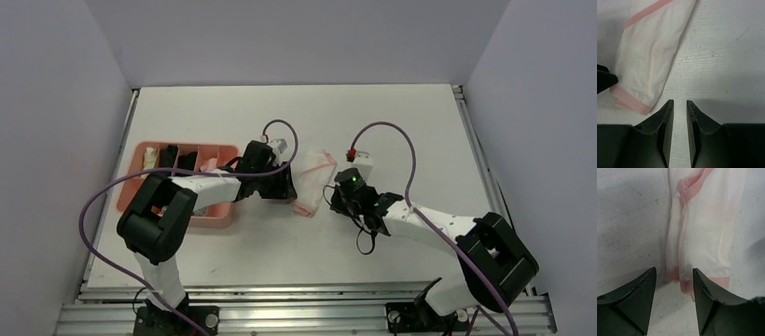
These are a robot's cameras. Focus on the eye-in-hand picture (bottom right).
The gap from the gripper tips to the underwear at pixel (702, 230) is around 5.5 cm.
